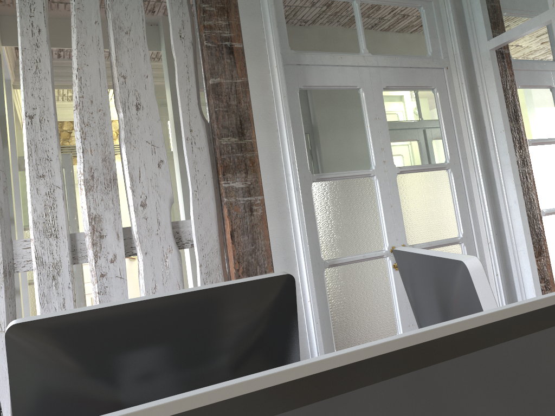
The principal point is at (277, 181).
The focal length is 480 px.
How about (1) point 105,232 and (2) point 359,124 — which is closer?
(1) point 105,232

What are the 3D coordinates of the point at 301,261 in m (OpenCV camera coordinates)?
(0.10, 0.36, 2.13)

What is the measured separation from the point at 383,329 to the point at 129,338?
1.80 metres

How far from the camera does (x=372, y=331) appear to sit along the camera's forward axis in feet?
7.58

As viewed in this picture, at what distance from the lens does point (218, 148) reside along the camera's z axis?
2.07 metres

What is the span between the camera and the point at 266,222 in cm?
210

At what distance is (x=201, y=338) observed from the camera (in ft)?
2.68

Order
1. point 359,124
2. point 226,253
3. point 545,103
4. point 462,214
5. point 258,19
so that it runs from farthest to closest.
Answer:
point 545,103, point 462,214, point 359,124, point 258,19, point 226,253

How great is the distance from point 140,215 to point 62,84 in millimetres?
2686

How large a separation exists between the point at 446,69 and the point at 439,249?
1.03m

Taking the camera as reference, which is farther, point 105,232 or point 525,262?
point 525,262

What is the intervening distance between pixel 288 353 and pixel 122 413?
70 cm

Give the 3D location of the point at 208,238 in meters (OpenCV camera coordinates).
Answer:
(-0.29, 0.24, 2.03)

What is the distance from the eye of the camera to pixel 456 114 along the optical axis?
2.72m

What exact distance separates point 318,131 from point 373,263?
70cm

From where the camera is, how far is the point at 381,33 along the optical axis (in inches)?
103

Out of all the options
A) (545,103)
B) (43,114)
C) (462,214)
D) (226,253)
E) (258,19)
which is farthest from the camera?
(545,103)

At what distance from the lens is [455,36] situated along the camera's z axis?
108 inches

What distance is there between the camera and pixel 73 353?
735mm

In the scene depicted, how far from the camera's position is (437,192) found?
261cm

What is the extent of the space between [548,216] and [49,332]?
300 cm

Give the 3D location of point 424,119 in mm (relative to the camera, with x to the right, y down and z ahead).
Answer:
(813, -341, 2652)
